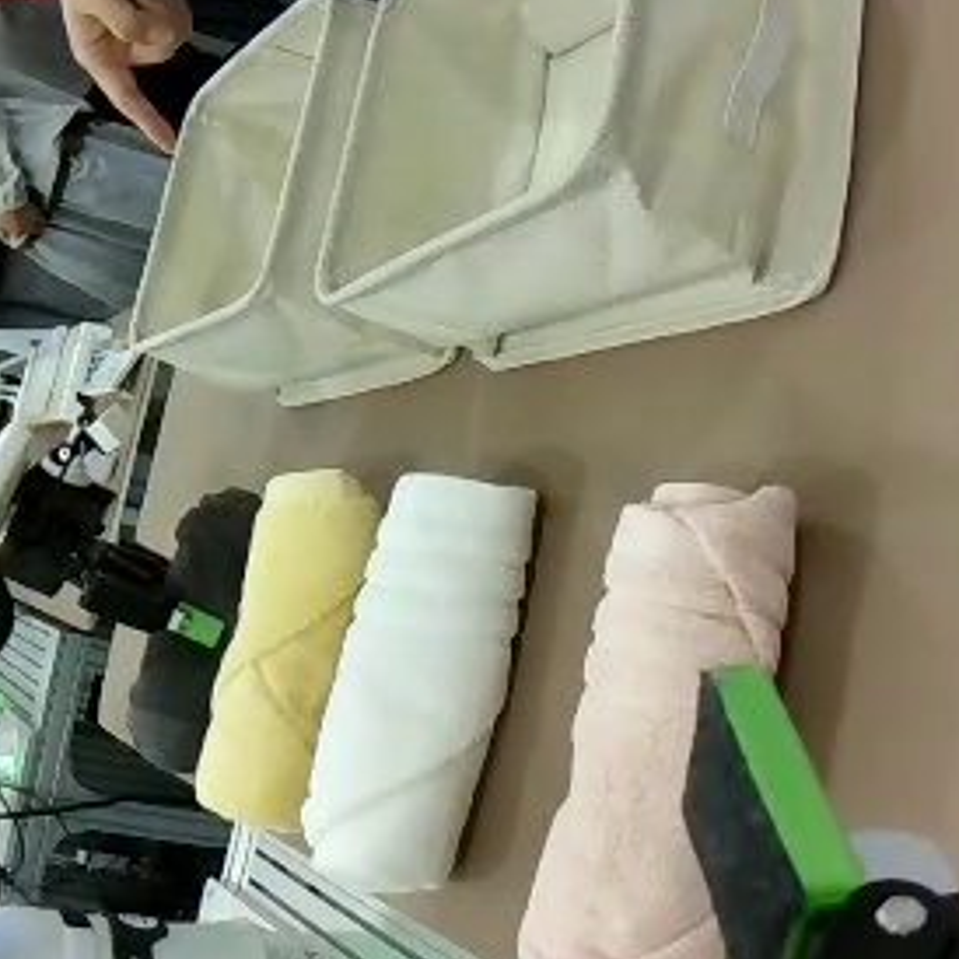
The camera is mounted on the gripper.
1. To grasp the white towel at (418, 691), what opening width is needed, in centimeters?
about 8.5 centimeters
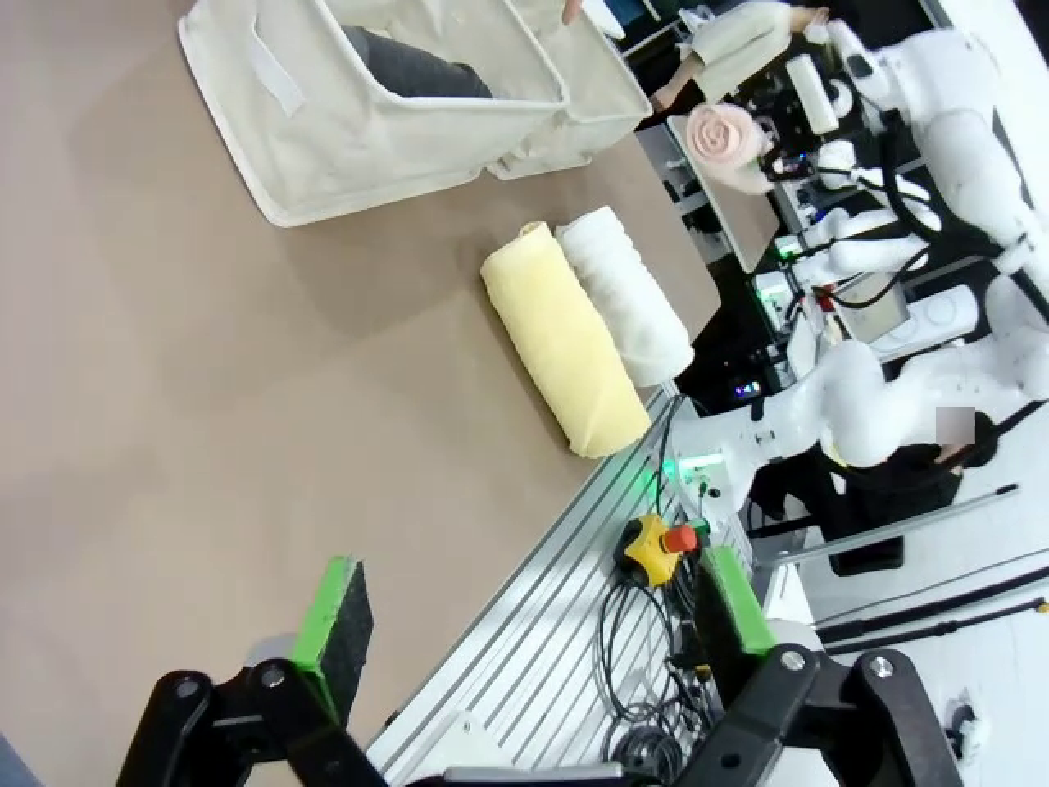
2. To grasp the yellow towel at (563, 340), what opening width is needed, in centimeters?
about 7.9 centimeters
